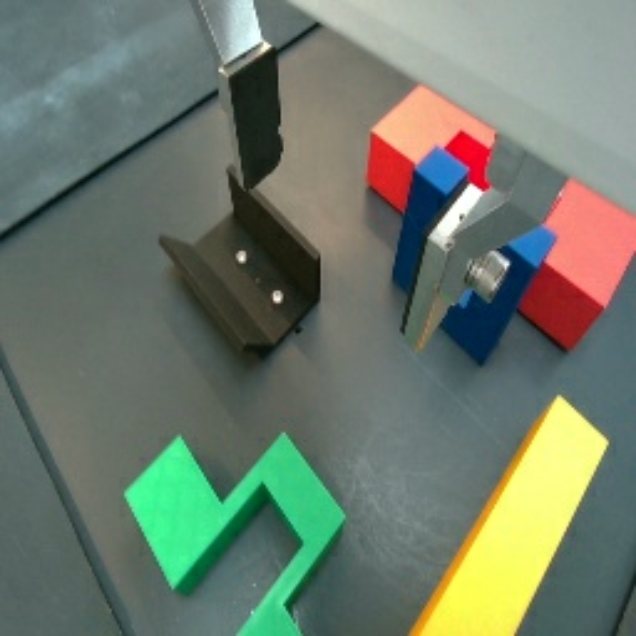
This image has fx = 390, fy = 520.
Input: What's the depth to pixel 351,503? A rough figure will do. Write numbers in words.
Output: Twenty-eight centimetres
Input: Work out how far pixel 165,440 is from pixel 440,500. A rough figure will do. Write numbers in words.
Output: Twenty-one centimetres
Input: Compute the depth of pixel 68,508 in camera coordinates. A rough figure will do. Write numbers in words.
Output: Twenty-eight centimetres
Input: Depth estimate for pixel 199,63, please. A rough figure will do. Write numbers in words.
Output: Forty-eight centimetres
